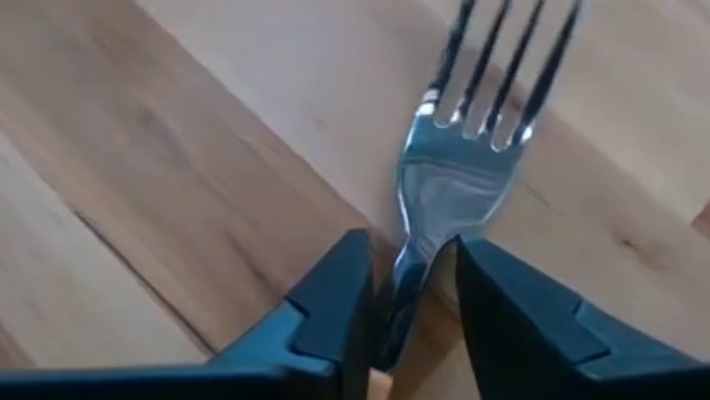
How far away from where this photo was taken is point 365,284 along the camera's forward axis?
82 millimetres

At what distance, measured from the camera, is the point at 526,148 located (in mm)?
105

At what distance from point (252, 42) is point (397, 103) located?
0.03 meters

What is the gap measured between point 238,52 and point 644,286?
94mm

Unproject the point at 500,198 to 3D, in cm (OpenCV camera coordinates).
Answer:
(2.9, 0.0, 10.5)

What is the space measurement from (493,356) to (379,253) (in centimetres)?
3.2

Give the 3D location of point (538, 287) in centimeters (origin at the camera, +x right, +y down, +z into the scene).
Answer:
(2.7, 1.3, 7.9)

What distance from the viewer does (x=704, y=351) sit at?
9.8 cm

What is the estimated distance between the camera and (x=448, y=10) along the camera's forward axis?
11.0 cm

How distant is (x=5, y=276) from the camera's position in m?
0.12

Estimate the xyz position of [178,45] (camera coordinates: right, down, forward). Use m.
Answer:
(-0.038, -0.034, 0.117)

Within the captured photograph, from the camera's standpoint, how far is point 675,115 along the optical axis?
10.2 cm

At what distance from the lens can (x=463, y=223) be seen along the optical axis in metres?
0.10

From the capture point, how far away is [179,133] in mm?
115

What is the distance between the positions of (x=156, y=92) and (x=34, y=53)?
0.03 m

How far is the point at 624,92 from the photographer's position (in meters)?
0.10

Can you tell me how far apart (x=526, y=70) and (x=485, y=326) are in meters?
0.05

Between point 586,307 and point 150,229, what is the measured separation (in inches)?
3.34
